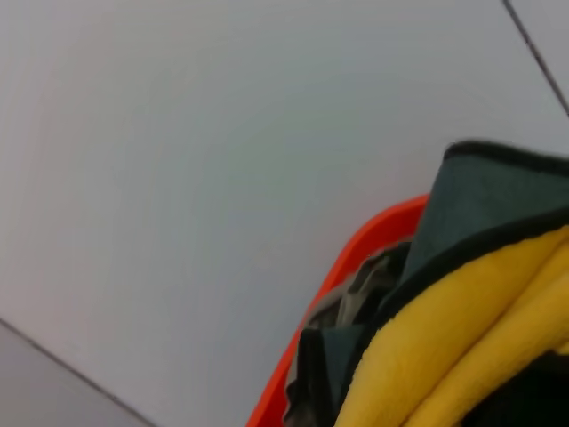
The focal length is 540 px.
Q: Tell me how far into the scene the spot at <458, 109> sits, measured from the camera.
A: 15 inches.
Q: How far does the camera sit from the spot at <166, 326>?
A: 16 inches.
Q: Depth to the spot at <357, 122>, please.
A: 15 inches.
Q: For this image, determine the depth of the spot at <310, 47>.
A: 14 inches.
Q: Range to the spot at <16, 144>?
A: 15 inches.
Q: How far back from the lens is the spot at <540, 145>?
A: 16 inches.
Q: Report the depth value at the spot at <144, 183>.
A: 15 inches.
